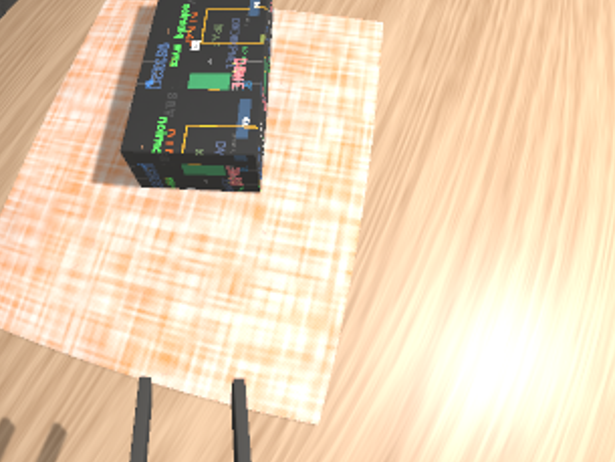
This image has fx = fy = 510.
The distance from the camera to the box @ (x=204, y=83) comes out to 28.7 cm.
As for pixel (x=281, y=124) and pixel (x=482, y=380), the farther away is pixel (x=281, y=124).
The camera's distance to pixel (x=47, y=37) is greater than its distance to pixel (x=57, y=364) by 9.5 cm.
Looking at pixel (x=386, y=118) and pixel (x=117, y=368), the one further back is pixel (x=386, y=118).
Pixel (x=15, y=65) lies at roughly 35.4 cm from the camera.
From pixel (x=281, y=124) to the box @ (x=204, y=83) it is 6.5 cm.
